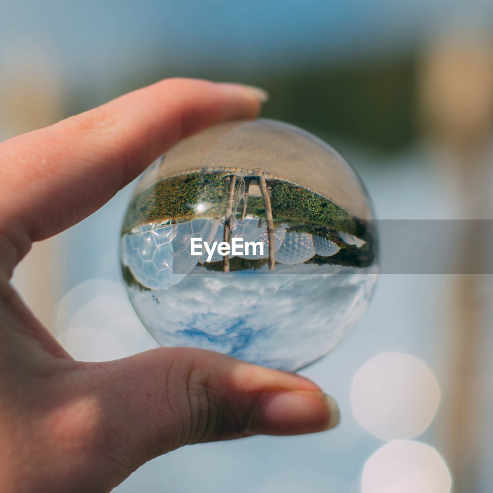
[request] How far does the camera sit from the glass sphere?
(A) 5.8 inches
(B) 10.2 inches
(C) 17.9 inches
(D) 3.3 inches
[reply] (A)
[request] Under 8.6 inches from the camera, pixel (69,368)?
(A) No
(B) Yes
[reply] (B)
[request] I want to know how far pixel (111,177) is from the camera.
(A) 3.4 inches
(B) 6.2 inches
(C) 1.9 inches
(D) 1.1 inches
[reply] (B)
